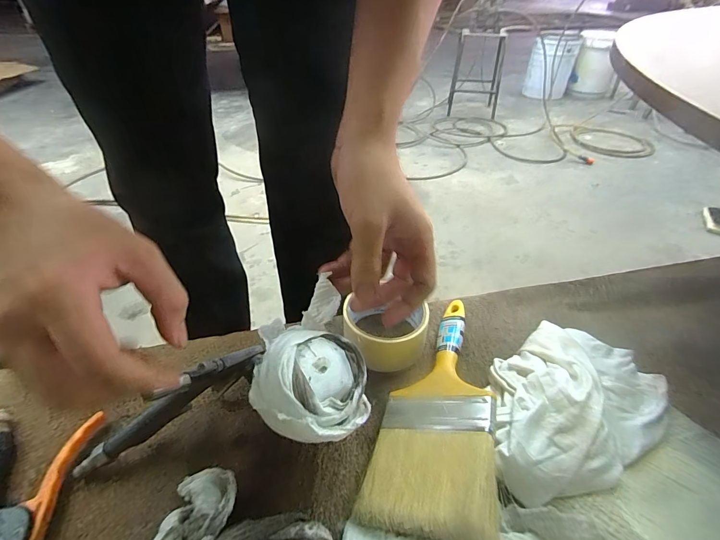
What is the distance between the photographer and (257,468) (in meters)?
0.297

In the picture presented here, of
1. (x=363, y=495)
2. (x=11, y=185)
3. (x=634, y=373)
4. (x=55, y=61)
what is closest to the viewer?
(x=11, y=185)

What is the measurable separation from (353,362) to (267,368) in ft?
0.208

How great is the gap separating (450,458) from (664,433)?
0.595ft

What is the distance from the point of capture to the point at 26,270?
18.3cm

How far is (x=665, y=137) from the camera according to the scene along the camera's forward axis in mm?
1862

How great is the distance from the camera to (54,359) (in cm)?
18.4

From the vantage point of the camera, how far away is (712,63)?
2.899 feet

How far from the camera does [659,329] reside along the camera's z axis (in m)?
0.406

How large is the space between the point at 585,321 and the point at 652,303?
4.17 inches

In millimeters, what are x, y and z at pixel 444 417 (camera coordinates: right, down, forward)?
(68, 119, 292)

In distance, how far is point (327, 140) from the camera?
0.438m

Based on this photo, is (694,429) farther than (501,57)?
No

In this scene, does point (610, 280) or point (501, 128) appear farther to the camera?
point (501, 128)

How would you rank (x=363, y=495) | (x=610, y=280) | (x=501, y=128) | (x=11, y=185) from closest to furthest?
(x=11, y=185)
(x=363, y=495)
(x=610, y=280)
(x=501, y=128)

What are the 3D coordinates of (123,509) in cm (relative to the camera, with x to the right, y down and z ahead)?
(-18.0, 18.1, 27.4)

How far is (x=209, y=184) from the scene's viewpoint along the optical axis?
48.2 cm

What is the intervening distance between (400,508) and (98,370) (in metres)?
0.201

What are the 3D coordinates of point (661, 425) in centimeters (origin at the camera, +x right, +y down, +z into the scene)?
(24.4, 12.6, 29.2)

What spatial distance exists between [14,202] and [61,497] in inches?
8.86

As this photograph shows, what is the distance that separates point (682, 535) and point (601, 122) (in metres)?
2.574

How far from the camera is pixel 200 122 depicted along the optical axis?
1.482ft

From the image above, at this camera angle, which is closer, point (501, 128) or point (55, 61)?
point (55, 61)
